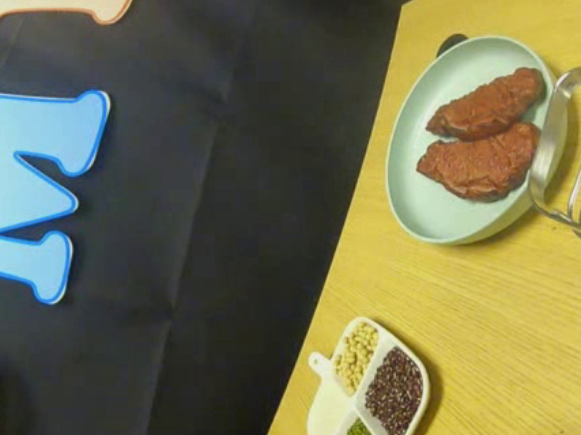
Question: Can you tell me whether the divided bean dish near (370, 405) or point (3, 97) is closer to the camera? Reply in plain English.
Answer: The divided bean dish near (370, 405) is closer to the camera.

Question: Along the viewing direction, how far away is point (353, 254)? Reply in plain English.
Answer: It's roughly 494mm from the lens.

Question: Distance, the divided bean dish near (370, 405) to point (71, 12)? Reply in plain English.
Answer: Somewhere around 715mm.

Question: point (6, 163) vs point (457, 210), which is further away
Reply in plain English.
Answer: I'd go with point (6, 163).

